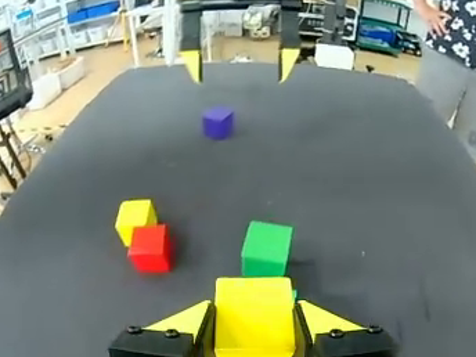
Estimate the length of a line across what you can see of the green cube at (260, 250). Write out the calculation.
Physical span ≈ 3.1 cm
Edges: (242, 247), (288, 255)
Apparent span = √((288 − 242)² + (255 − 247)²) = 47 px
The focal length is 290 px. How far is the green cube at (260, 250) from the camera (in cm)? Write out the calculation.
Depth = focal length × physical span / apparent span = 290 × 3.1 / 47 = 19.1 cm
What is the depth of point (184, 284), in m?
0.23
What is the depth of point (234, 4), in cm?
26.8
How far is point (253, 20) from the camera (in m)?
3.21
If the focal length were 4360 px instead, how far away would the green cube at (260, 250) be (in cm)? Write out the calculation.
Depth = focal length × physical span / apparent span = 4360 × 3.1 / 47 = 287.6 cm
